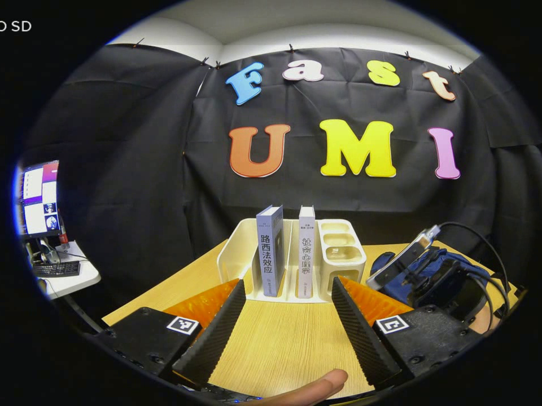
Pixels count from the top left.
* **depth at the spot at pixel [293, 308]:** 31.8 centimetres.
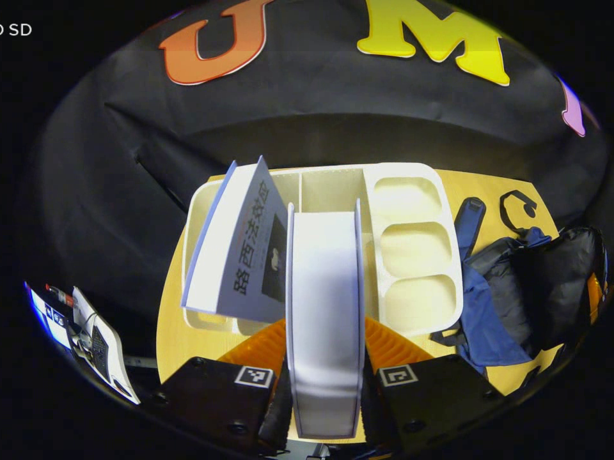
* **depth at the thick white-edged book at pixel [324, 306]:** 10.4 centimetres.
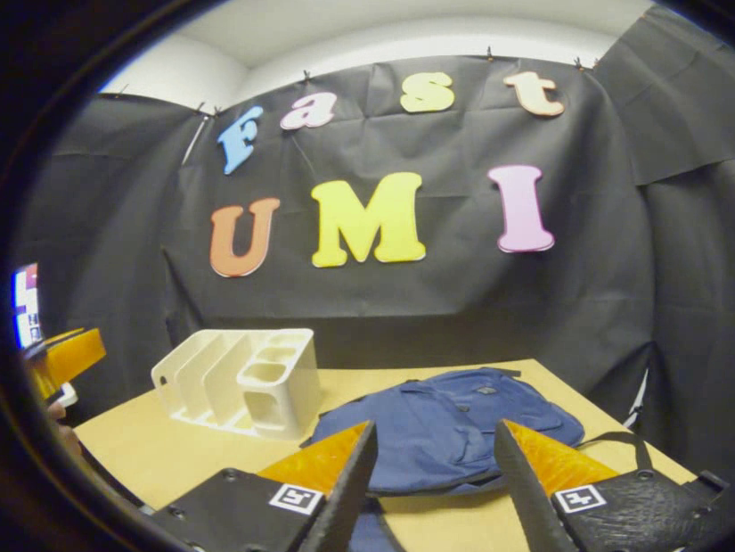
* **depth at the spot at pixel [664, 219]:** 46.3 centimetres.
